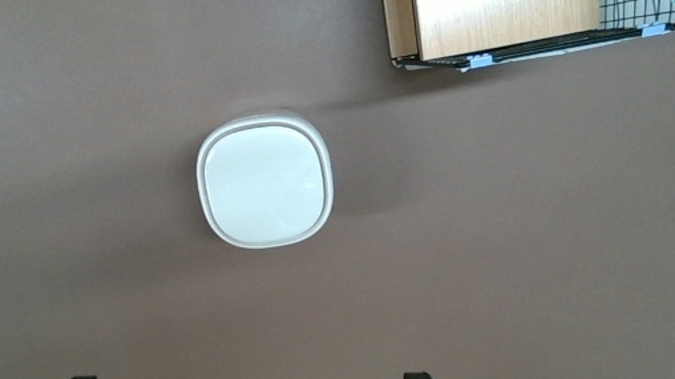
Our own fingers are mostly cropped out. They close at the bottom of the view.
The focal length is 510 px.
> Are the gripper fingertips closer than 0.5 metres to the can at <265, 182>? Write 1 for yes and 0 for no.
1
